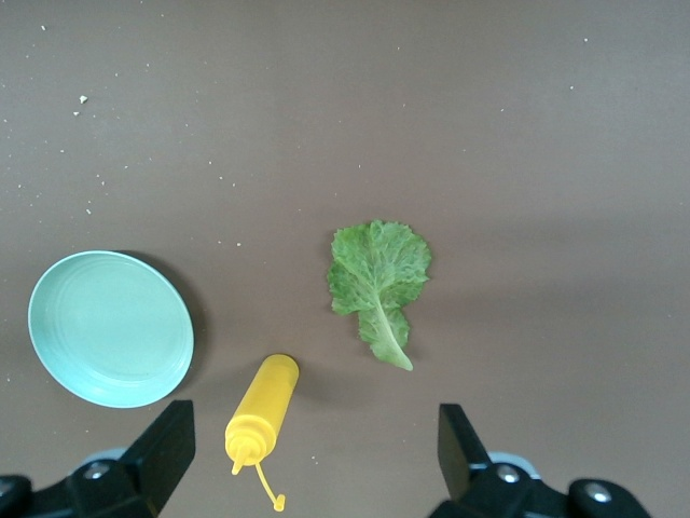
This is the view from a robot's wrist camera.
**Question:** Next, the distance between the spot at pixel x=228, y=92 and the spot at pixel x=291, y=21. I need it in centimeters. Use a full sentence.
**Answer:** distance from the spot at pixel x=228, y=92 to the spot at pixel x=291, y=21 is roughly 9.8 centimetres

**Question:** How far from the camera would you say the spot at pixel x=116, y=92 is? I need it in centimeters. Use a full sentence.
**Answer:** The spot at pixel x=116, y=92 has a depth from the camera of 44.7 centimetres.

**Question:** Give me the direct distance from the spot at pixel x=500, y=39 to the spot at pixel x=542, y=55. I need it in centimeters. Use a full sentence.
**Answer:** Taking depth into account, the spot at pixel x=500, y=39 and the spot at pixel x=542, y=55 are 4.6 centimetres apart.

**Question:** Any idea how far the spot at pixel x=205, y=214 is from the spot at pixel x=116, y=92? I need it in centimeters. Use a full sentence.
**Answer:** The vector from the spot at pixel x=205, y=214 to the spot at pixel x=116, y=92 has a length of 15.9 centimetres.

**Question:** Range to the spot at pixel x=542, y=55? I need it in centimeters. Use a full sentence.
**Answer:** The distance between the lens and the spot at pixel x=542, y=55 is 41.8 centimetres.

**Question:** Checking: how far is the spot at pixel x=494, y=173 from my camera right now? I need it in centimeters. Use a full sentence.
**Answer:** In this image, the depth of the spot at pixel x=494, y=173 is roughly 44.6 centimetres.

